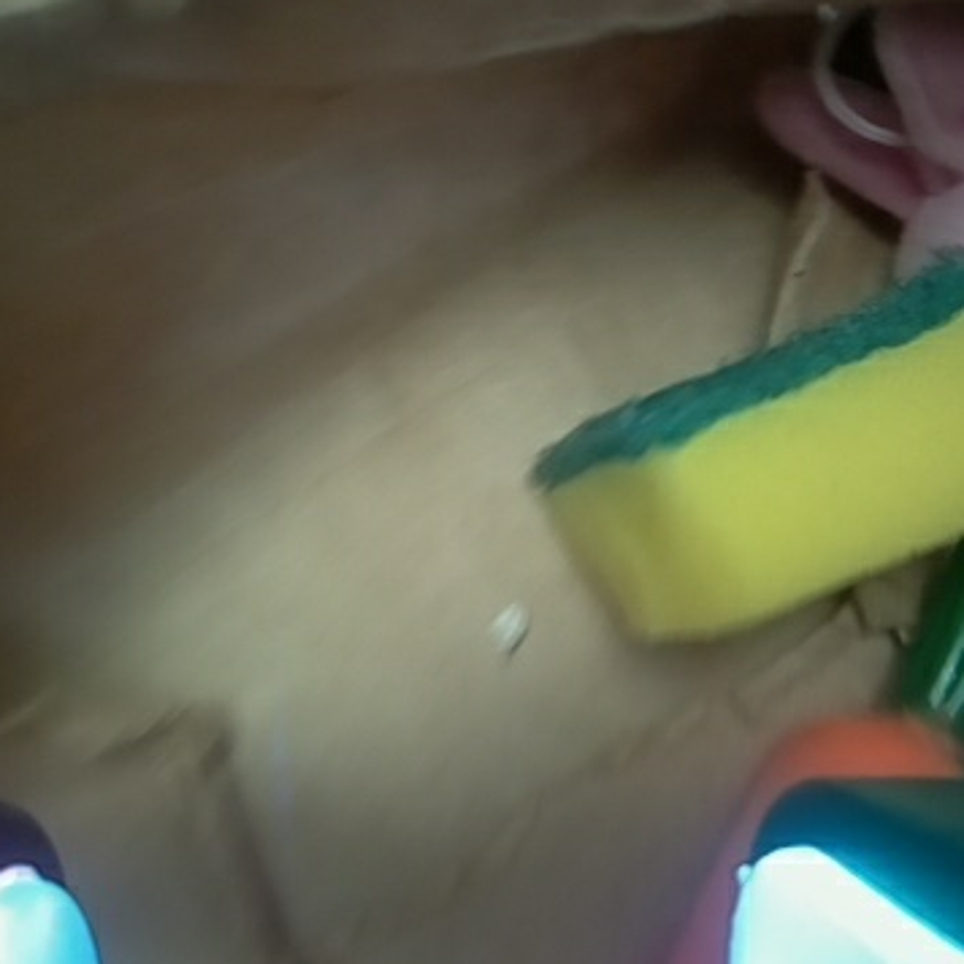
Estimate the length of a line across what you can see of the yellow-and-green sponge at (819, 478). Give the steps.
True size ~ 2.9 cm
Edge pixels: (762, 353), (863, 574)
Size in pixels = sqrt((863 - 762)**2 + (574 - 353)**2) = 243 px
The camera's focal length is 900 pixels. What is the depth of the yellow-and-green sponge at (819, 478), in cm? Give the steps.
Distance from the camera = focal length * true size / size in pixels = 900 * 2.9 / 243 = 10.7 cm
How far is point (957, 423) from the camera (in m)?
0.101
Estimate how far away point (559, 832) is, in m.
0.136
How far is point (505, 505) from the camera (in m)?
0.143
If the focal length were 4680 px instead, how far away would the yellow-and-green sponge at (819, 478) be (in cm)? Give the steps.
Distance from the camera = focal length * true size / size in pixels = 4680 * 2.9 / 243 = 55.9 cm
